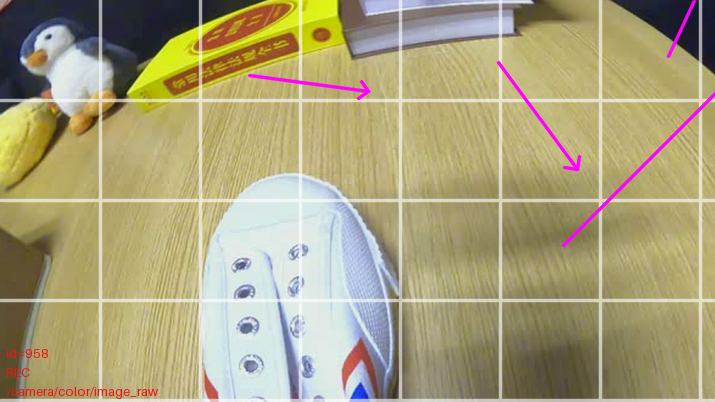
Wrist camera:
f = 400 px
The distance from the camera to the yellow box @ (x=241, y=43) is 38.7 cm.
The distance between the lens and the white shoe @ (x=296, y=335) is 14.9 cm.
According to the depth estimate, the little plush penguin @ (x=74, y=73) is 43.4 cm from the camera.
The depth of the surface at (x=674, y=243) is 16.5 cm.
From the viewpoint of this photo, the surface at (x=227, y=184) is 28.6 cm away.
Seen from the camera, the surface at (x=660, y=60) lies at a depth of 27.1 cm.
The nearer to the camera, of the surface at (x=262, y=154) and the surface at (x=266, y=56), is the surface at (x=262, y=154).
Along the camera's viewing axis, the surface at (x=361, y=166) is 26.1 cm out.
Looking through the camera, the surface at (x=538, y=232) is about 19.4 cm away.
